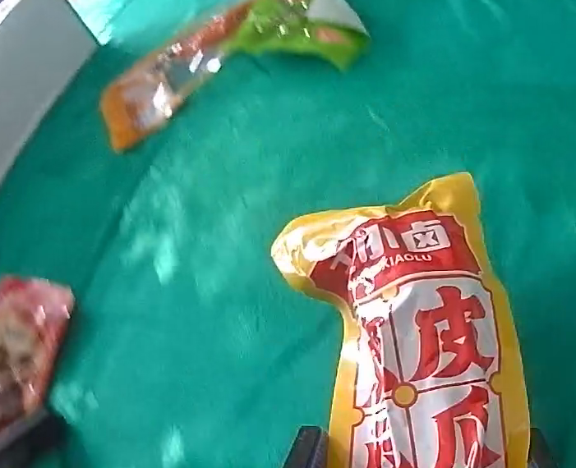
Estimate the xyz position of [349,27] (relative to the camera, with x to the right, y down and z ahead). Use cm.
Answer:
(2.7, -10.8, 24.8)

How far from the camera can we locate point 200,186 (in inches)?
9.47

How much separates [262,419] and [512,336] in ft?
0.286

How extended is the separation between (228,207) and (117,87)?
0.181 meters

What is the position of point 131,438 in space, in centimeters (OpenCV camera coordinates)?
(-6.4, 7.4, 17.8)

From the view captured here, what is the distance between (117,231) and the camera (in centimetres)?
25.4

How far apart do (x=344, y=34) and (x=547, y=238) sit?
0.155m

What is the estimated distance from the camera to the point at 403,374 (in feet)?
0.344

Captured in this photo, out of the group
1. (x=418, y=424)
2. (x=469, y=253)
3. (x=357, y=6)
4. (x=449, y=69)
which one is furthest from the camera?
(x=357, y=6)

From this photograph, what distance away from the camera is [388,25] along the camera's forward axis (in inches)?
10.08

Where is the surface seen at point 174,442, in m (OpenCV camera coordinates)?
(-0.044, 0.072, 0.168)

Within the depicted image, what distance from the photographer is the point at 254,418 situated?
159 mm

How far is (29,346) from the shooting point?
228mm

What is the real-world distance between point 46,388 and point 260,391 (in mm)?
122

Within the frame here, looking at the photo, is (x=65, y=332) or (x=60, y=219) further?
(x=60, y=219)

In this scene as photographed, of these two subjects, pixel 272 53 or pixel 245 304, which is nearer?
pixel 245 304

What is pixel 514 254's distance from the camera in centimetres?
14.9

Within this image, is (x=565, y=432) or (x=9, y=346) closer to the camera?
(x=565, y=432)

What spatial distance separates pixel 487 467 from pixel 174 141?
0.774 feet

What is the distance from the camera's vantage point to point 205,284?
0.663 feet

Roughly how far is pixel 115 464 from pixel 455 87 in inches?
8.17

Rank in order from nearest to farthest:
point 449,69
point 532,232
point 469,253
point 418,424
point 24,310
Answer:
point 418,424 < point 469,253 < point 532,232 < point 449,69 < point 24,310

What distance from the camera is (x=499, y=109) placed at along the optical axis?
18.7cm
